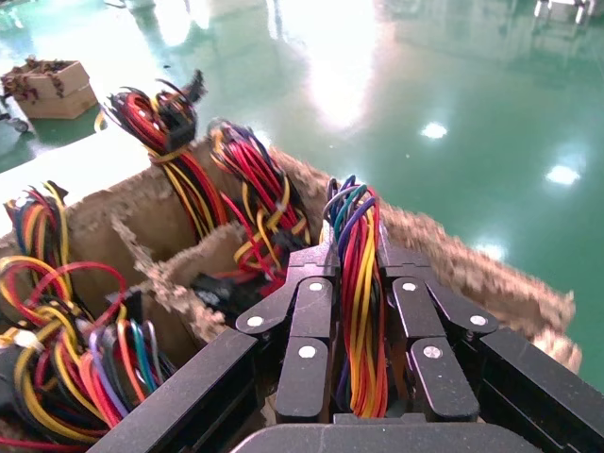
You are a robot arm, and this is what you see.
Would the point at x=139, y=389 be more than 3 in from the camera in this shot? yes
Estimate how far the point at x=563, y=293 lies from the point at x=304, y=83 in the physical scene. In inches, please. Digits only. 79.2
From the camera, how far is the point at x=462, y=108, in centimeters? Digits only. 224.7
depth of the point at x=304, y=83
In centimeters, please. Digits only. 270.3
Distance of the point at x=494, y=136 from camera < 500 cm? yes
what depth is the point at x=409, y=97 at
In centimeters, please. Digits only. 240.2
